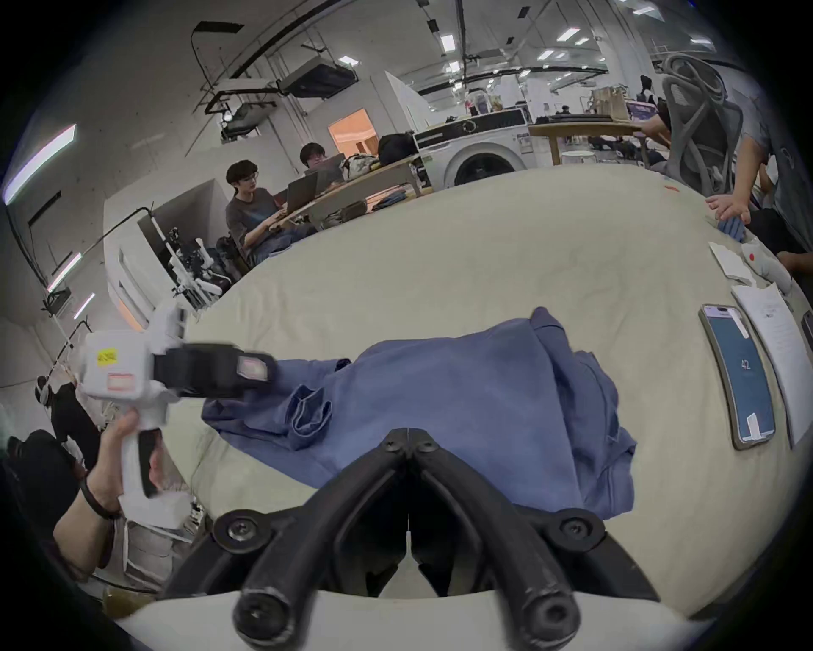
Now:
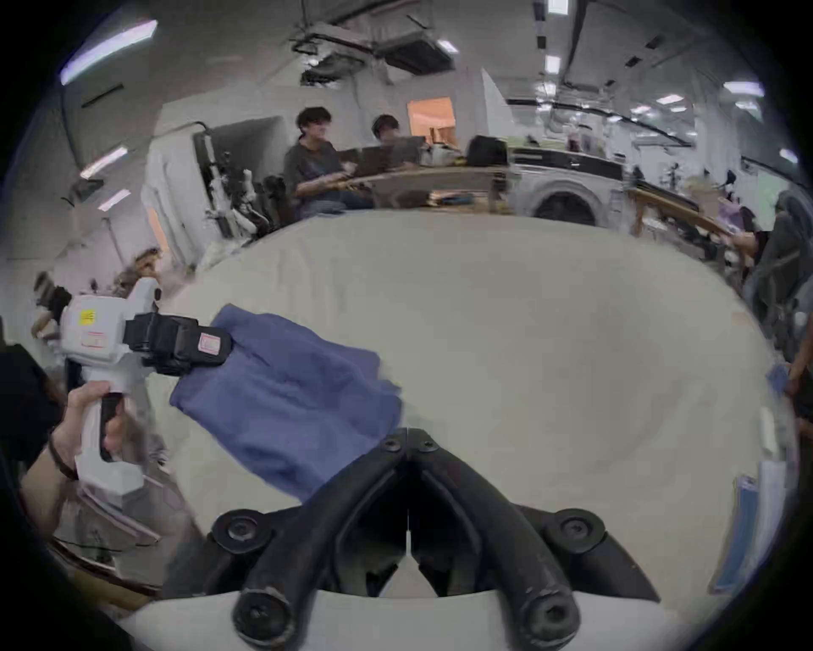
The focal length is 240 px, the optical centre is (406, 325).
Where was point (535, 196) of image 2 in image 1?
[449, 168]
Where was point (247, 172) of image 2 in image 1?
[198, 240]
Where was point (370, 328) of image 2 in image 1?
[305, 314]
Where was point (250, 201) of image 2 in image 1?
[209, 267]
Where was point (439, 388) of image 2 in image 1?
[348, 329]
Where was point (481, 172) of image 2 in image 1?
[396, 166]
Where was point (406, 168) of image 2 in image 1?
[333, 188]
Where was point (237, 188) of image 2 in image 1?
[194, 258]
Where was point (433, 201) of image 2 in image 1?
[370, 208]
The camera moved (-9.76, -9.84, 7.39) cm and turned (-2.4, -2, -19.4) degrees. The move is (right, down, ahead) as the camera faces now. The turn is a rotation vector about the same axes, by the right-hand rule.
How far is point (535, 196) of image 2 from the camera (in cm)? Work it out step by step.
Match in image 1: (449, 168)
Lens distortion: too large to triangulate
Estimated depth ≈ 94.7 cm
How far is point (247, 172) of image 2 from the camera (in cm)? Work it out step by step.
Match in image 1: (198, 240)
Lens distortion: too large to triangulate
Estimated depth ≈ 220.4 cm
